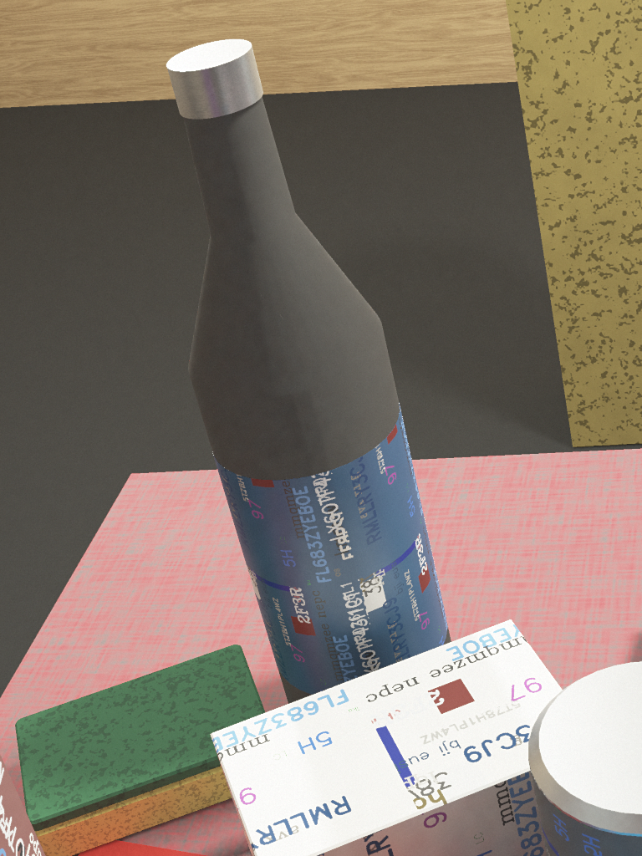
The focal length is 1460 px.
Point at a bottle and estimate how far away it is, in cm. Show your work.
Location: (299, 405)
Edges: (195, 47), (380, 668)
Apparent span = √((380 - 195)² + (668 - 47)²) = 648 px
Physical span ≈ 25.4 cm
Depth = focal length · physical span / apparent span = 1460 · 25.4 / 648 = 57.2 cm
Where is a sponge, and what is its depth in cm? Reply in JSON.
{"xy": [132, 751], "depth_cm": 62.3}
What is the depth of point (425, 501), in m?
0.780
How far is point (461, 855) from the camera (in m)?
0.522
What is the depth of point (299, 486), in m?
0.547
